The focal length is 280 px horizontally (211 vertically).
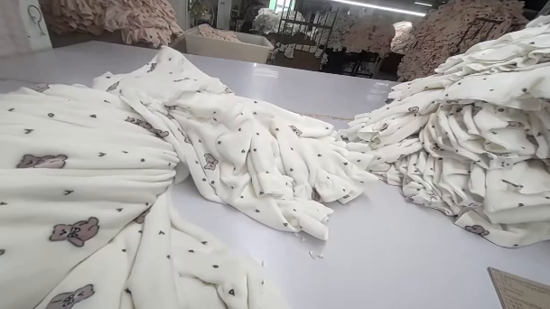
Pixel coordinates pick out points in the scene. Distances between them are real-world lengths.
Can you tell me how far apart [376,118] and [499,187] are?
0.372 m

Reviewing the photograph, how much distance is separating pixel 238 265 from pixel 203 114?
1.264ft

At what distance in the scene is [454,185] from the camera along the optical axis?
24.51 inches

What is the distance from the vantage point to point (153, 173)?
0.459m

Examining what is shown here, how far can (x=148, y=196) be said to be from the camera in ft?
1.454

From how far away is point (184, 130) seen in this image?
584mm

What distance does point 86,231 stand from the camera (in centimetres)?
32.6

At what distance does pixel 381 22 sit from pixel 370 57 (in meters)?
0.781

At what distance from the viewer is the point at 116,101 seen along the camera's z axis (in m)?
0.504

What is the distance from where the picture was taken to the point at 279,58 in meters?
5.873

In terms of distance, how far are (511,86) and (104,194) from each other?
0.724 metres

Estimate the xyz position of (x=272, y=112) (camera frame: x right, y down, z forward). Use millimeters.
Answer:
(-8, -135, 693)

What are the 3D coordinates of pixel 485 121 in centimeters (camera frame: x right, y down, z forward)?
(41.7, -8.7, 56.9)

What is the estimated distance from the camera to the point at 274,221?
1.722 feet

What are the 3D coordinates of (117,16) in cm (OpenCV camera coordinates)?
(-143.7, -167.6, 261.1)

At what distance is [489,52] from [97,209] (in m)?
0.836

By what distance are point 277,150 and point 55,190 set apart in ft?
1.340

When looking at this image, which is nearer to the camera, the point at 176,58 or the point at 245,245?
the point at 245,245

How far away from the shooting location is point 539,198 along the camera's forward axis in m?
0.552
